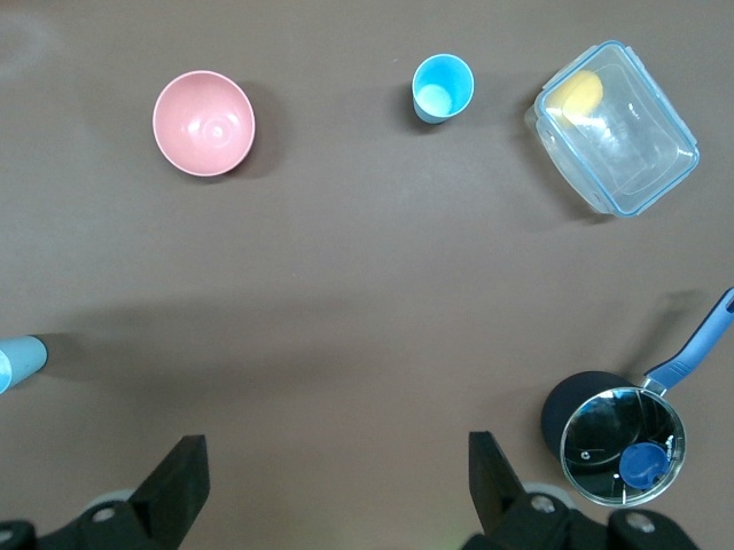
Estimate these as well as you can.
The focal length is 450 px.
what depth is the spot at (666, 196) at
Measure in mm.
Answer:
Around 639 millimeters
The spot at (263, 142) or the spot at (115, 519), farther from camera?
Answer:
The spot at (263, 142)
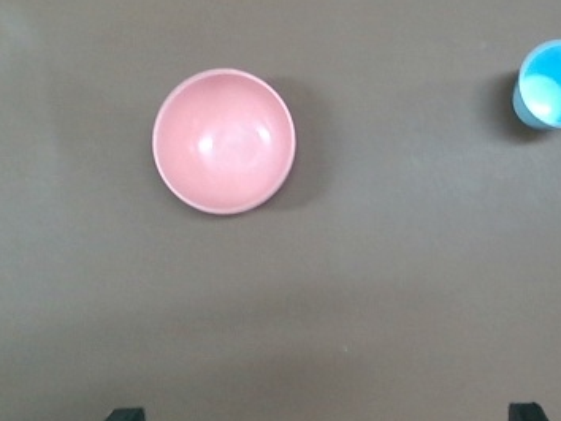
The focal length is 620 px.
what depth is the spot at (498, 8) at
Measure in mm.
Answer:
Around 590 millimeters
